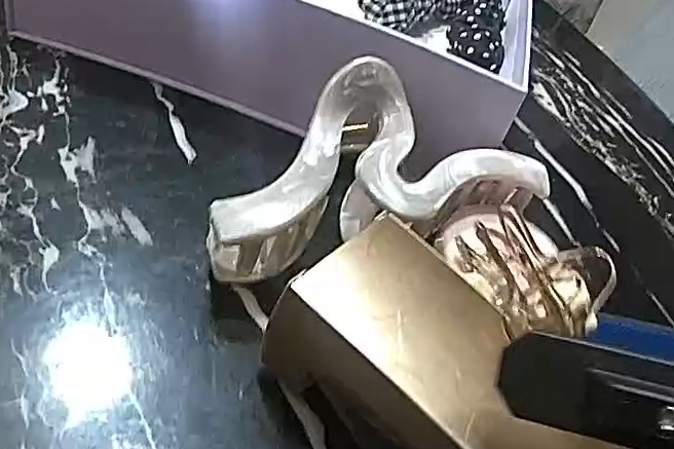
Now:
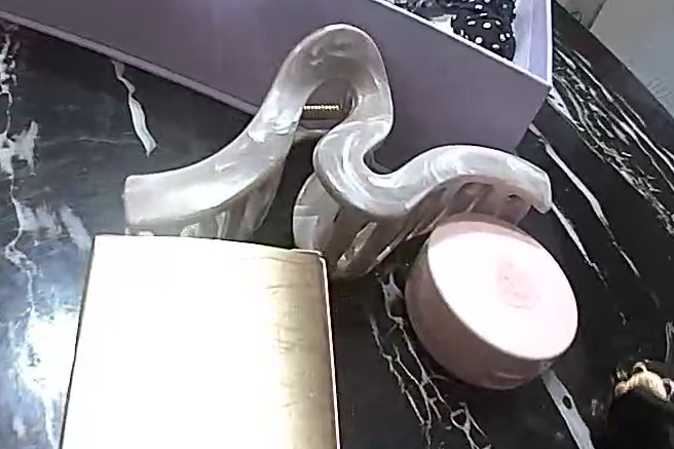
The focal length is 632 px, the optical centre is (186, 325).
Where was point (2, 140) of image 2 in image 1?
[65, 154]
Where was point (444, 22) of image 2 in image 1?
[440, 34]
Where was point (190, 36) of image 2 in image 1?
[220, 60]
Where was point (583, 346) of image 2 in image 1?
hidden
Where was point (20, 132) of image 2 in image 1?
[79, 146]
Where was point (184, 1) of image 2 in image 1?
[214, 31]
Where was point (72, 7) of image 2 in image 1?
[115, 36]
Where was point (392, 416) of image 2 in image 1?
hidden
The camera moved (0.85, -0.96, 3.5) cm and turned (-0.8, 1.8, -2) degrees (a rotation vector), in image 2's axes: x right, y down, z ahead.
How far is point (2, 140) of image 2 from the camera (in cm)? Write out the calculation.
Same point in image 1: (65, 154)
Lens distortion: too large to triangulate
Depth: about 18.7 cm
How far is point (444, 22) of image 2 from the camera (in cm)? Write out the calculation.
Same point in image 1: (440, 34)
Lens distortion: too large to triangulate
Depth: about 28.2 cm
